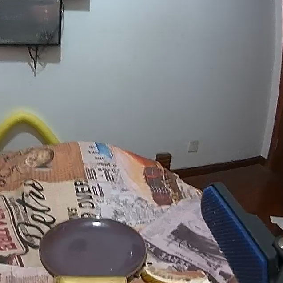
<question>From where the camera stands, is pixel (207, 282) or the purple plate near (92, 245) closer? Return JSON.</question>
<answer>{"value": "pixel (207, 282)"}</answer>
<question>Would you say pixel (250, 88) or pixel (219, 18) is farther from the camera? Return JSON.</question>
<answer>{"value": "pixel (250, 88)"}</answer>
<question>Estimate the distance that separates the purple plate near (92, 245) and pixel (275, 180). In meters, please. Return JSON.</question>
<answer>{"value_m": 2.16}</answer>
<question>Guess how far pixel (10, 108) is from the lens. In meters, please. Return JSON.</question>
<answer>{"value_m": 1.51}</answer>
<question>If I'm looking through this camera, how far away is pixel (139, 199) in meters? Return JSON.</question>
<answer>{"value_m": 0.72}</answer>
<question>Depth of pixel (143, 129) from the viewer in meters? Return JSON.</question>
<answer>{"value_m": 1.91}</answer>
<question>Depth to pixel (275, 180), please. In meters, please. Return JSON.</question>
<answer>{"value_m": 2.22}</answer>
